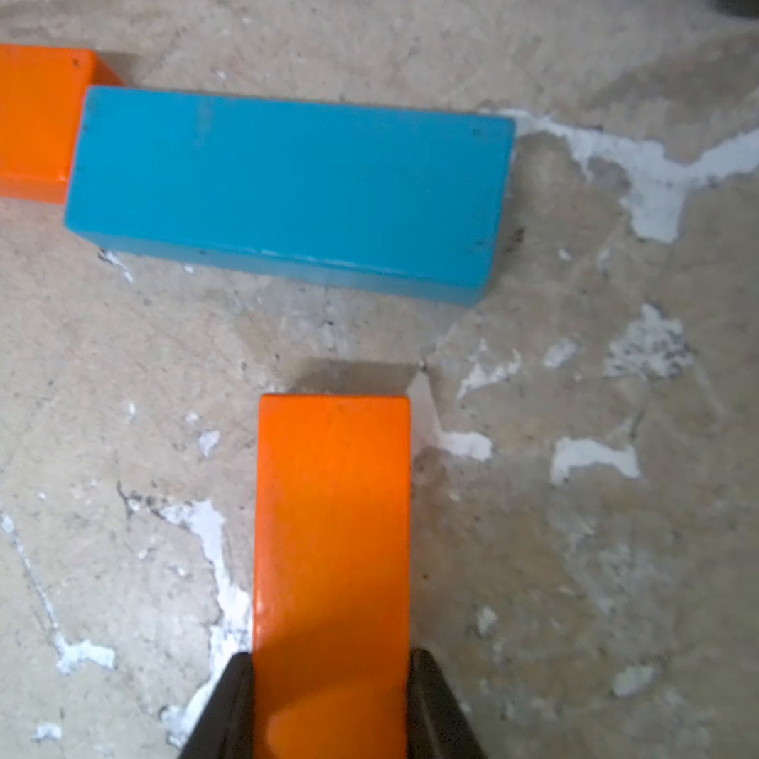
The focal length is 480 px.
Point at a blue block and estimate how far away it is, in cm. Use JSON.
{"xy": [340, 195], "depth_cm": 9.1}
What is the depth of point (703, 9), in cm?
9.4
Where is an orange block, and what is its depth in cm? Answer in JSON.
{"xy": [331, 533], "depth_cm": 8.6}
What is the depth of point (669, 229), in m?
0.093
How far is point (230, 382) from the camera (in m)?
0.110
